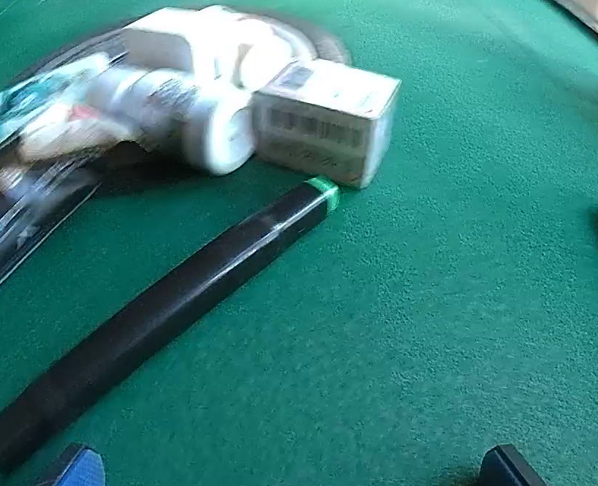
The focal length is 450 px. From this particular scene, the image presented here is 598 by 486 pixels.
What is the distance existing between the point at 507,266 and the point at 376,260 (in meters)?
0.047

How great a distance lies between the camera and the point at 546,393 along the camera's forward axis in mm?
115

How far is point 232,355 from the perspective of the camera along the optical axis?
12.4cm

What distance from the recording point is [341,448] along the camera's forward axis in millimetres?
106

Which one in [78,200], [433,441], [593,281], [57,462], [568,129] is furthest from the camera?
[568,129]

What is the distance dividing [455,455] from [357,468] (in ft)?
0.088

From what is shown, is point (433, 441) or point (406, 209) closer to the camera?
point (433, 441)

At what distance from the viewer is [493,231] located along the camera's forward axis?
0.519ft

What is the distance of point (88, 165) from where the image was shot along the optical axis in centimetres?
16.4

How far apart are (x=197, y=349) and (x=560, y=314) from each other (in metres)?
0.118

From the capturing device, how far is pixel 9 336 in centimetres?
12.6

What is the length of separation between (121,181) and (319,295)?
0.316ft

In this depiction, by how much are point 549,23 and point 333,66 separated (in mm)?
334

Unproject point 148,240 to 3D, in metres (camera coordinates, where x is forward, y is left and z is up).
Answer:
(0.153, 0.052, 0.002)

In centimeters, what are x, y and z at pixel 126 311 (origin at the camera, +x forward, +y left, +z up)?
(12.2, 4.9, -1.9)

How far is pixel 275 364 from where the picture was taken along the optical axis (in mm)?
122

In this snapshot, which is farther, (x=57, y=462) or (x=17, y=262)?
(x=17, y=262)

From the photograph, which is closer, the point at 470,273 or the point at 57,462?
the point at 57,462

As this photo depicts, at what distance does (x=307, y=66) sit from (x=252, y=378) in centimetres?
11.8

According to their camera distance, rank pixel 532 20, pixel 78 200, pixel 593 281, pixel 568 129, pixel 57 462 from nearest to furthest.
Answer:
pixel 57 462 → pixel 593 281 → pixel 78 200 → pixel 568 129 → pixel 532 20

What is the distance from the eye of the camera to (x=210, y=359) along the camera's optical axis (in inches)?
4.81

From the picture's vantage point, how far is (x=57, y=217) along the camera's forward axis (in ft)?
0.521

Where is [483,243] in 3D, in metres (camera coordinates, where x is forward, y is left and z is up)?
(0.154, -0.066, 0.002)
